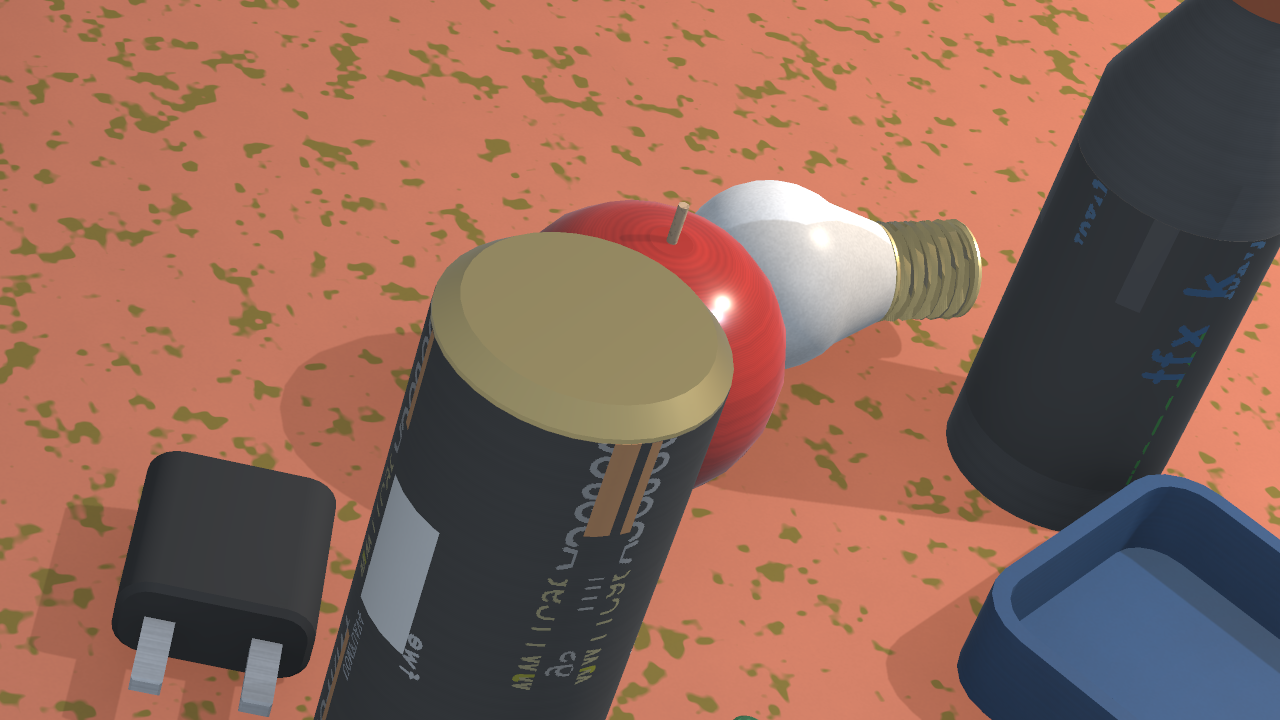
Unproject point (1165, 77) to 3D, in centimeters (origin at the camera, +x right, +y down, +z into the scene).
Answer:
(11.6, -6.2, 60.4)

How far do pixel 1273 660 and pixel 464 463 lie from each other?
0.881 ft

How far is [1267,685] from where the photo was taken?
640 millimetres

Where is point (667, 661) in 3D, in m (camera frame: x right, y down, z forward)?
(0.006, 0.066, 0.598)

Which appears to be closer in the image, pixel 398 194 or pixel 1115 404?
pixel 1115 404

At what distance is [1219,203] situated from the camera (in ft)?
1.99

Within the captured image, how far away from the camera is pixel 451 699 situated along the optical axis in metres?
0.48

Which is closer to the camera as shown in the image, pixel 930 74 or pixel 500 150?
pixel 500 150

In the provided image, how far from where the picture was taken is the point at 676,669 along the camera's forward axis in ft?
1.96

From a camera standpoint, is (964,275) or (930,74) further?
(930,74)

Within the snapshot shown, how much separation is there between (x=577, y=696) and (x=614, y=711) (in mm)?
94

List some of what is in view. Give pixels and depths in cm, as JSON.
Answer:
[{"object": "charger", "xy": [224, 572], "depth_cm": 55.4}]

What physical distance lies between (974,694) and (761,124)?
0.22 meters

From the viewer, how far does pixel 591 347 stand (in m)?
0.46

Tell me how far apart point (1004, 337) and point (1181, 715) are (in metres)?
0.10

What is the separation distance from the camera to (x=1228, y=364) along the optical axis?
743mm

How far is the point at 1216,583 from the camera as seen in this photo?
66.1cm

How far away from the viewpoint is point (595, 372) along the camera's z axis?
45.1cm
